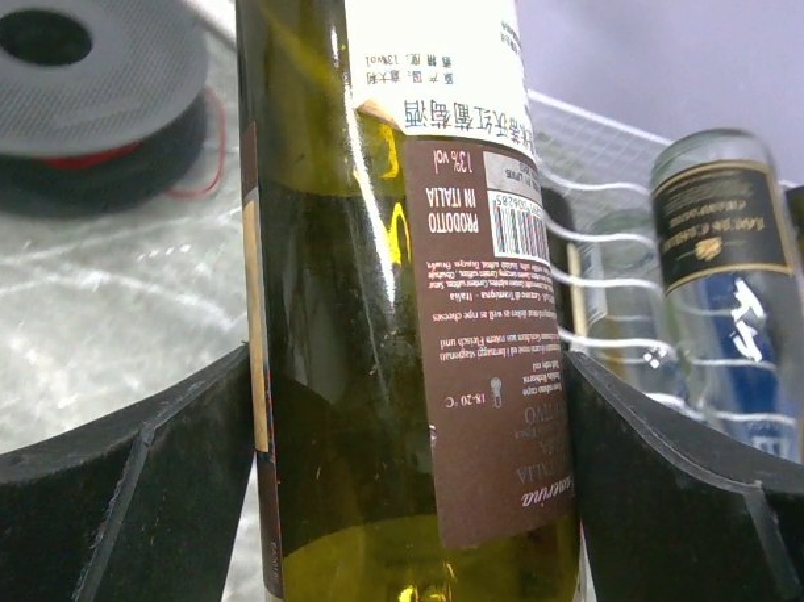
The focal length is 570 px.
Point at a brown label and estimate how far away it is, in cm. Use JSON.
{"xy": [474, 201], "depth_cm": 11.3}
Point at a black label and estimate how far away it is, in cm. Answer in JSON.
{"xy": [719, 209], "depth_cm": 35.4}
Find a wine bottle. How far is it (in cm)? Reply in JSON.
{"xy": [416, 465], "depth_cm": 10.0}
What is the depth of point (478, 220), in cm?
11.3
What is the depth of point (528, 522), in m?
0.11
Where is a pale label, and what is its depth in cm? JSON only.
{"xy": [436, 63], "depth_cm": 11.6}
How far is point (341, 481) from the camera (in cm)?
10.1
